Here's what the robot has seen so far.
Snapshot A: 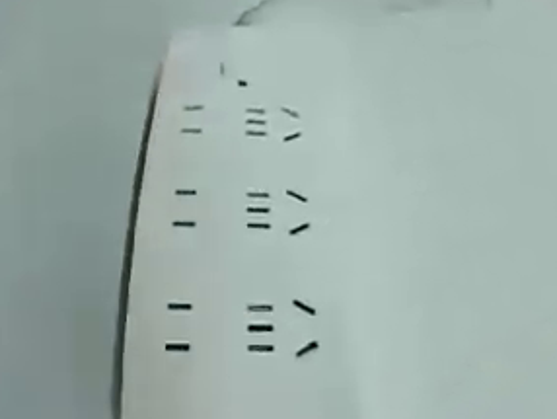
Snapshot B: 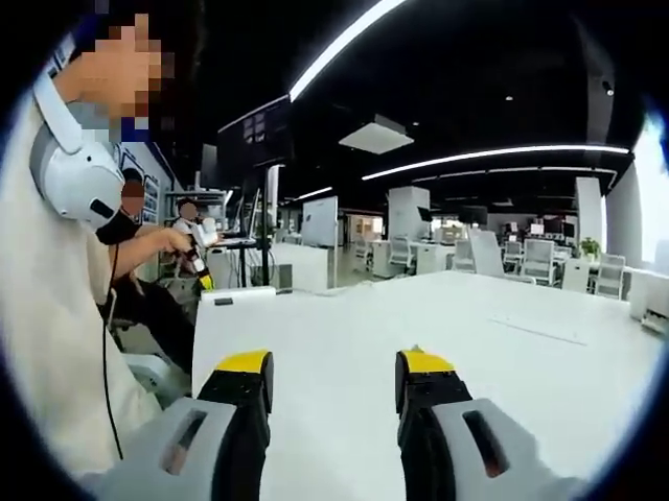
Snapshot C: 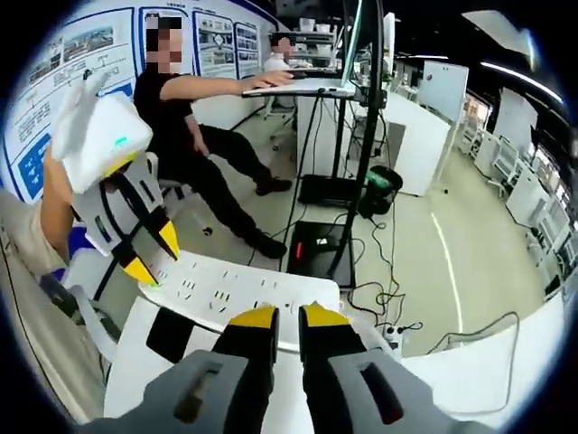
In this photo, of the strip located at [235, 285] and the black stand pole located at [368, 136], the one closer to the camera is the strip.
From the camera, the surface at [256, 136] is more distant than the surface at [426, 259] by 146.7 cm.
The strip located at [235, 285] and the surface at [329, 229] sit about 100.8 cm from each other.
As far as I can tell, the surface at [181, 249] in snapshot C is 114.0 cm from the camera.
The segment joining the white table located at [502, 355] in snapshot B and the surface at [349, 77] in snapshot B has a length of 289.3 cm.
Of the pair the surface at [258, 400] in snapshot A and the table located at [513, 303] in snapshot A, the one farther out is the table located at [513, 303] in snapshot A.
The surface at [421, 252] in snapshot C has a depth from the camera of 104.6 cm.
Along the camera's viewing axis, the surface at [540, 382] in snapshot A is 16.5 cm out.
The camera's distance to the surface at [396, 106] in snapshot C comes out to 118.6 cm.
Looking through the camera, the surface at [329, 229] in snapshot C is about 114.1 cm away.
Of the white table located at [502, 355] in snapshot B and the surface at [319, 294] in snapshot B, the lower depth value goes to the white table located at [502, 355] in snapshot B.
